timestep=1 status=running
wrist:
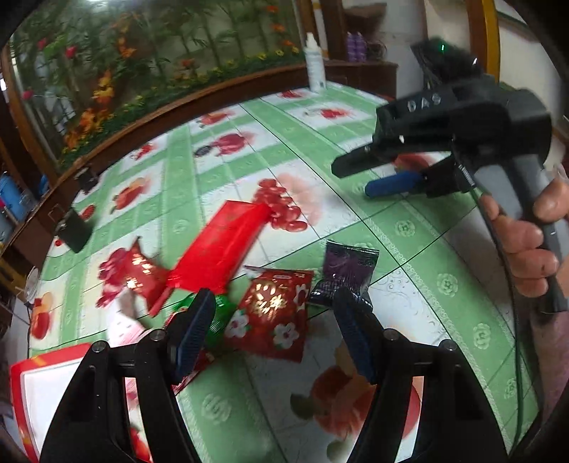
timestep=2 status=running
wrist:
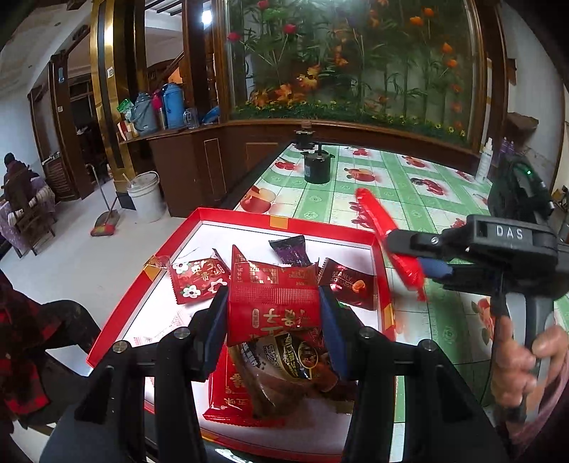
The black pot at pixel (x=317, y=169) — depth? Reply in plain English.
That's 43.7 centimetres.
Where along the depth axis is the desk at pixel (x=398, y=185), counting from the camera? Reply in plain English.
It's 45.1 centimetres away.
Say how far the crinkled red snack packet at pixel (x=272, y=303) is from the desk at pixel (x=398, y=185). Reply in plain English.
Close to 48.3 centimetres.
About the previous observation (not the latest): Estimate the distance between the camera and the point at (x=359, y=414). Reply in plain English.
About 9.6 centimetres from the camera.
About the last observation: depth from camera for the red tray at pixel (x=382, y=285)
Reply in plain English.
21.2 centimetres, roughly.
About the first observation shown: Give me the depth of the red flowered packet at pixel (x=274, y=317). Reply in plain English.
Around 13.9 centimetres.
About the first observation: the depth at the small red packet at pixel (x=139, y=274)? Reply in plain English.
I'd say 16.4 centimetres.
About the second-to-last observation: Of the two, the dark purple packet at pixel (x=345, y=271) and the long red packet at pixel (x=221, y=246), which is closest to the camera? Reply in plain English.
The dark purple packet is nearer the lens.
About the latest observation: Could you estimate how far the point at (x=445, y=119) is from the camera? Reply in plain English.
The depth is 99.2 centimetres.
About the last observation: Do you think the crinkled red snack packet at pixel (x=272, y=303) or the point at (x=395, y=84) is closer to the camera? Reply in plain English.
It's the crinkled red snack packet at pixel (x=272, y=303).
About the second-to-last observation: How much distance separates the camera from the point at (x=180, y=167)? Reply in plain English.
Looks like 33.6 centimetres.
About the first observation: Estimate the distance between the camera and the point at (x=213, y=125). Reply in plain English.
The camera is 44.1 centimetres from the point at (x=213, y=125).
